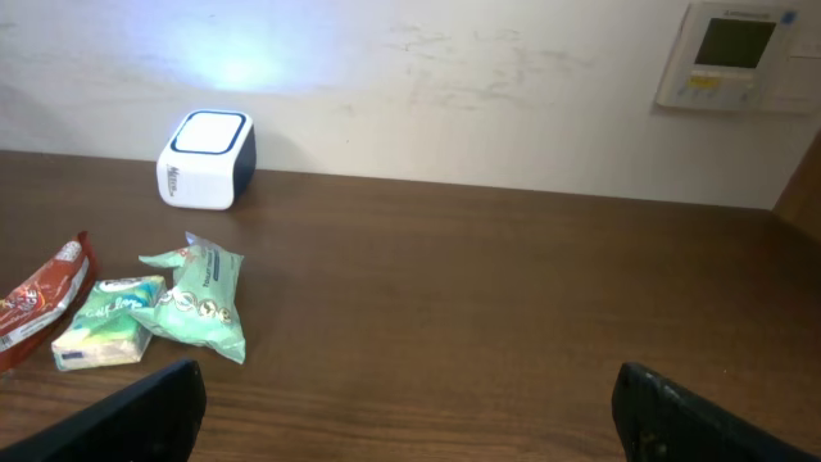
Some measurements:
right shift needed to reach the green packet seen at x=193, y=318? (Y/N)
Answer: N
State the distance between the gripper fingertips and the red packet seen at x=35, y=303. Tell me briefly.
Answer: approx 34.7 cm
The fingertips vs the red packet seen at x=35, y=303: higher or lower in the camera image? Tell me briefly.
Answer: The fingertips are lower in the camera image.
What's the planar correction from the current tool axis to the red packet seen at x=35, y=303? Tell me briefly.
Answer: Move the gripper 27.7 cm left and 10.6 cm down.
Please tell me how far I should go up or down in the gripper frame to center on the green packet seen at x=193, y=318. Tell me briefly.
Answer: Move 11.0 cm down.
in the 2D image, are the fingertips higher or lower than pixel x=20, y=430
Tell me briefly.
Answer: In the 2D image, the fingertips appear higher than pixel x=20, y=430.
